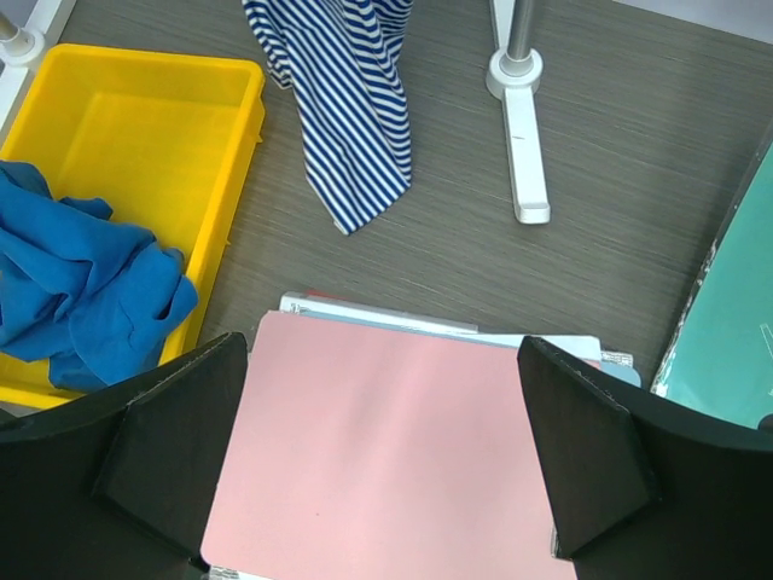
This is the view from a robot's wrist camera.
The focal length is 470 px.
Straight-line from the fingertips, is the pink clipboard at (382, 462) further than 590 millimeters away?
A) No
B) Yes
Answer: A
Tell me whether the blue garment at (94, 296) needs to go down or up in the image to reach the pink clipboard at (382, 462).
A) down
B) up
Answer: A
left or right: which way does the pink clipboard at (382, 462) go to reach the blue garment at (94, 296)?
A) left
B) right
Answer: A
